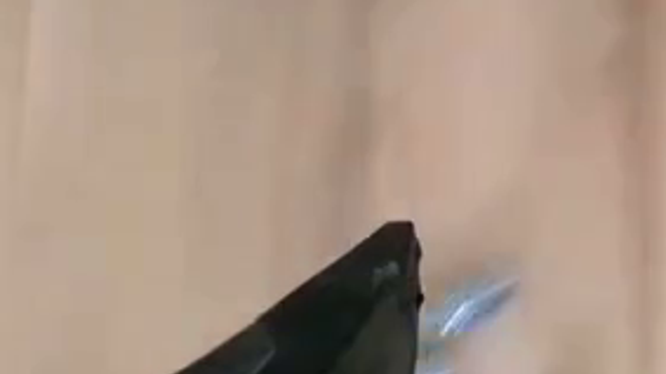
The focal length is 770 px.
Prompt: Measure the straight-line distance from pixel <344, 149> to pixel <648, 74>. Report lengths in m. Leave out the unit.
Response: 0.125

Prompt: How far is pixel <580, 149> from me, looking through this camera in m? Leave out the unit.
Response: 0.287

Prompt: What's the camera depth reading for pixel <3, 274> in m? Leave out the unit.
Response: 0.293

